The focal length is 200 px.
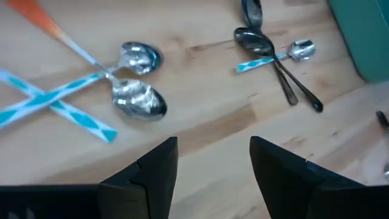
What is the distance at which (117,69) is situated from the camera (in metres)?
0.22

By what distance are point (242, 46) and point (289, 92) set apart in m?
0.11

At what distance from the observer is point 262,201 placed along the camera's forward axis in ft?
0.85

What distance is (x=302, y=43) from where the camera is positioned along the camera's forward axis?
1.122 feet

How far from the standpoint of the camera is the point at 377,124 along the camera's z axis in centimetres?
39.6

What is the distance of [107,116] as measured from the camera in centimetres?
21.2

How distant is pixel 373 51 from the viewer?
372 millimetres

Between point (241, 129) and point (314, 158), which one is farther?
point (314, 158)

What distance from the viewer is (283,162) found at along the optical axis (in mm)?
74

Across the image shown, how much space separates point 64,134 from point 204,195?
16.5 centimetres

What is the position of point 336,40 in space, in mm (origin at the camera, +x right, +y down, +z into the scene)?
(295, -150, 410)

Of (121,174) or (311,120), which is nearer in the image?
(121,174)

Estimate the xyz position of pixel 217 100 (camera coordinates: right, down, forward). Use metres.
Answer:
(0.028, -0.015, 0.269)

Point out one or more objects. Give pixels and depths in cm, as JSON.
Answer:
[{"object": "light-blue-handled spoon", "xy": [258, 62], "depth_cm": 29.5}]

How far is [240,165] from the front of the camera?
0.852 ft

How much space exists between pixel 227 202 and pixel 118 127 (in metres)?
0.16

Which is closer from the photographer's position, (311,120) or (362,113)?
(311,120)

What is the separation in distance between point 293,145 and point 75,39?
324mm
